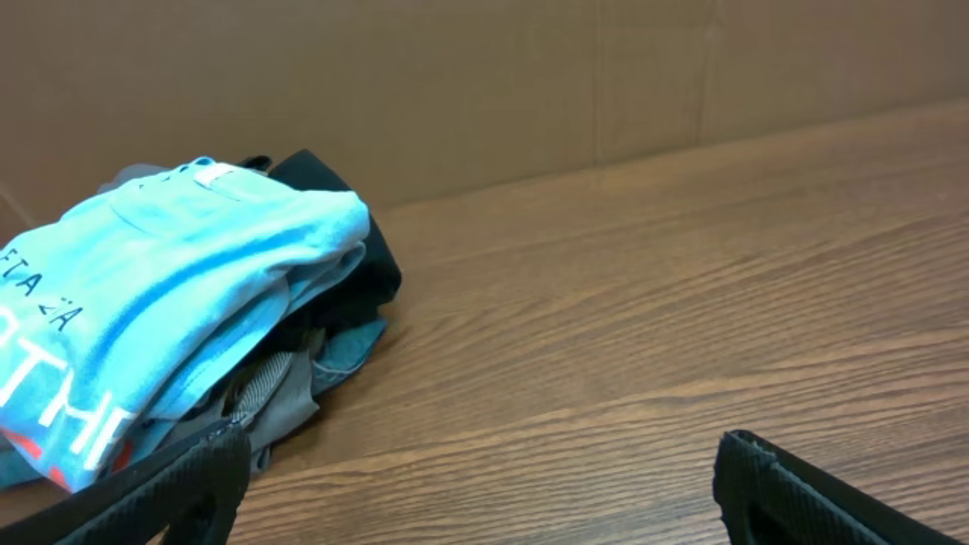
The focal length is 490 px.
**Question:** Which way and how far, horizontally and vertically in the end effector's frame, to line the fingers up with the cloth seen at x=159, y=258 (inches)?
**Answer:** 6.9 in to the left / 1.4 in down

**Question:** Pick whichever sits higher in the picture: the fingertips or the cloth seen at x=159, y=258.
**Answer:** the cloth seen at x=159, y=258

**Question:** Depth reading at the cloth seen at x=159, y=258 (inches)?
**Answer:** approximately 10.3 in

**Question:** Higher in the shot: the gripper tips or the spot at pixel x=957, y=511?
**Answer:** the gripper tips

